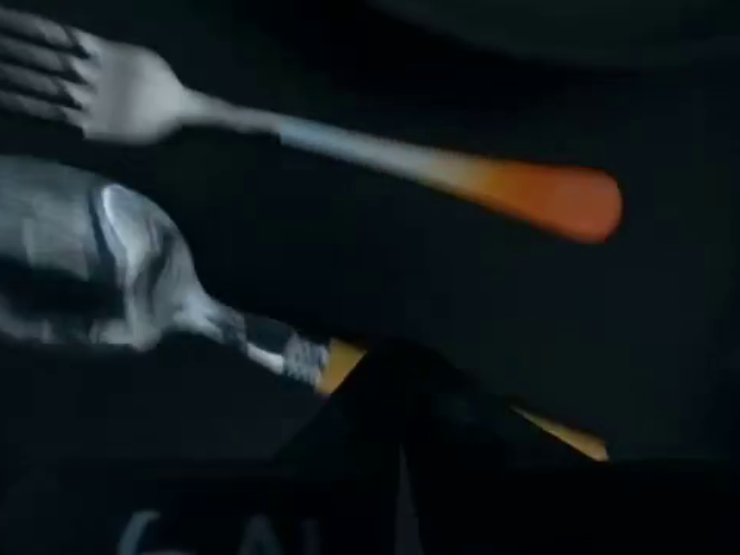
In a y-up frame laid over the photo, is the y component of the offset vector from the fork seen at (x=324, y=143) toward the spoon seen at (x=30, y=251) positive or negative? negative
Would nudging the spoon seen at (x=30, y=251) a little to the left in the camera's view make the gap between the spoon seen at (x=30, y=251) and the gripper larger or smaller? larger
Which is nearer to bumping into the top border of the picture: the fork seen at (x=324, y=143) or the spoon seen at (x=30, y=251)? the fork
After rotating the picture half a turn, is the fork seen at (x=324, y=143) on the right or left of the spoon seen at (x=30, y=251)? left
